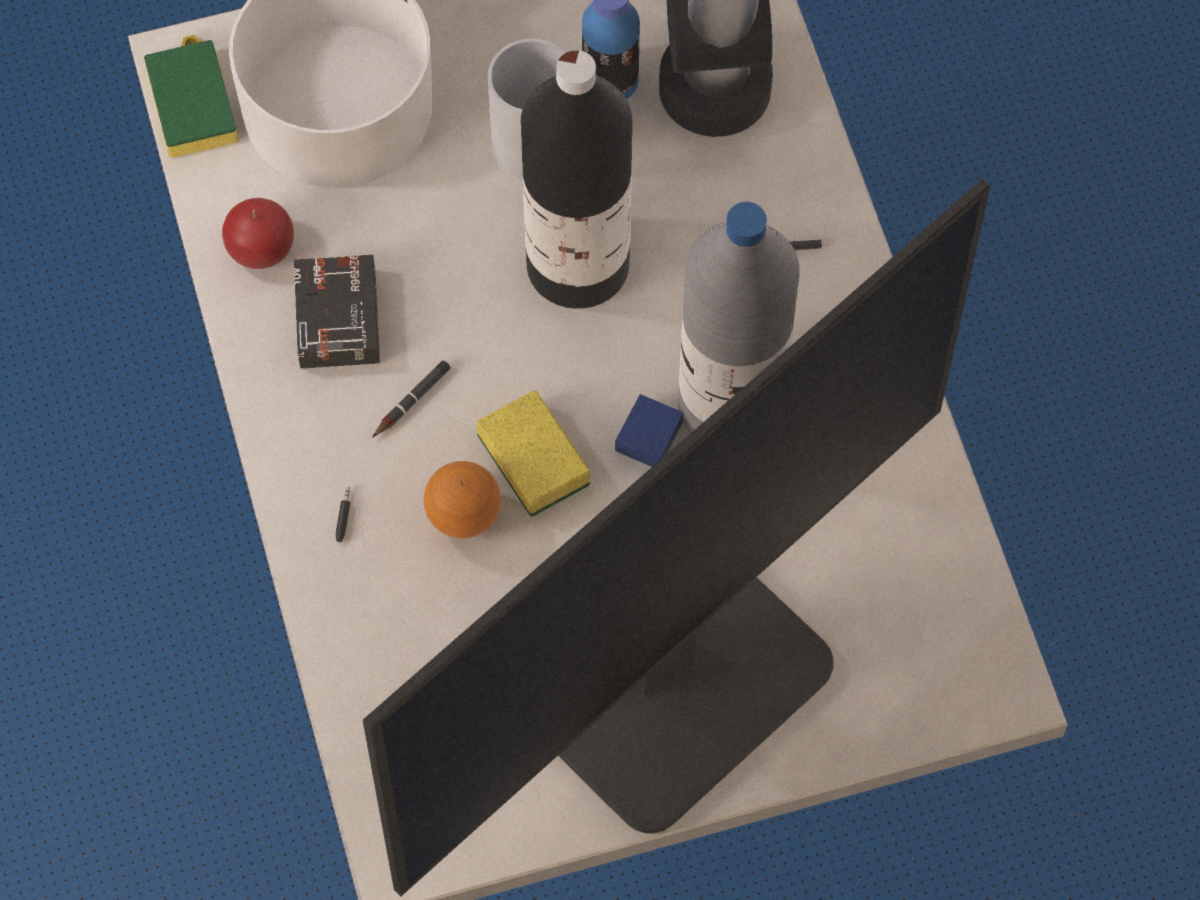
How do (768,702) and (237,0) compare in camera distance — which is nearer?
(768,702)

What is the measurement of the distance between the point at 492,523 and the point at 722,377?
0.745ft

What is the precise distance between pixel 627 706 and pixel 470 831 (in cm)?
19.6

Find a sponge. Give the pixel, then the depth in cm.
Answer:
[191, 98], 277.7 cm

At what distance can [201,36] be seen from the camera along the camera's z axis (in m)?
2.834

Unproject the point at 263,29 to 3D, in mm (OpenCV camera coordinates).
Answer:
(-291, -364, 2785)

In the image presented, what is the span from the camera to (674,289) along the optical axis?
2.726 metres

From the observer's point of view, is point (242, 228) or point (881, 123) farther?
point (881, 123)

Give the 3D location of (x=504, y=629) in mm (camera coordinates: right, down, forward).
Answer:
(-64, 119, 2142)

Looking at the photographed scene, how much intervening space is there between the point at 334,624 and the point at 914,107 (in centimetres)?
128.6

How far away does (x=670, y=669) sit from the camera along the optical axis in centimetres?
255.9

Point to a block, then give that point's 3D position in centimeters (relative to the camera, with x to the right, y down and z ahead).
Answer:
(648, 431), at (4.0, -1.5, 264.7)

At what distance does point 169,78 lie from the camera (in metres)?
2.786

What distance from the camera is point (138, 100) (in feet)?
11.890

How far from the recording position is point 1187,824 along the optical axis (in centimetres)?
325.9

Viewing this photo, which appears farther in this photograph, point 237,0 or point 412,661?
point 237,0

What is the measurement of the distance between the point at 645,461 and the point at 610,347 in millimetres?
112

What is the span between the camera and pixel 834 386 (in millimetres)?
2313

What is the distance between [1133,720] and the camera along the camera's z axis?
330.7 cm
